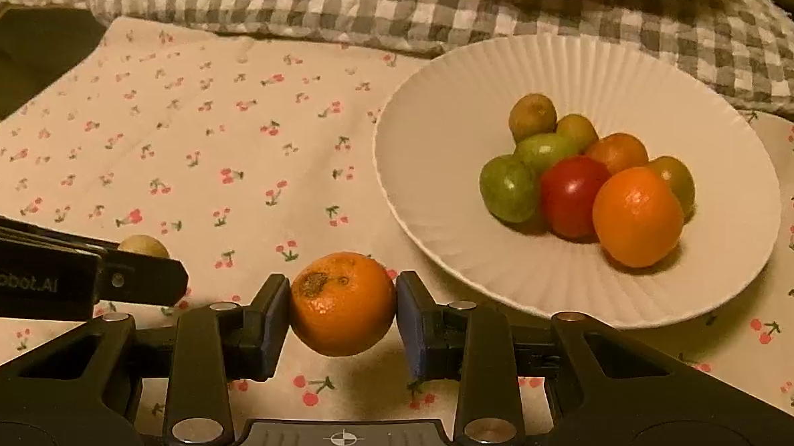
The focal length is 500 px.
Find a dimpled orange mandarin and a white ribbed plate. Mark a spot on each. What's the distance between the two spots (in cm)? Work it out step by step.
Dimpled orange mandarin: pixel (344, 303), depth ≈ 12.9 cm
White ribbed plate: pixel (747, 238), depth ≈ 16.9 cm
Offset in the image plane ≈ 18.0 cm
Depth offset = 16.9 - 12.9 = 4.0 cm
Distance = sqrt(offset in the image plane^2 + depth offset^2) = sqrt(18.0^2 + 4.0^2) = 18.4 cm
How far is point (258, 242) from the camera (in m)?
0.251
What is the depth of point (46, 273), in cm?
11.1
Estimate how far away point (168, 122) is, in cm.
35.6
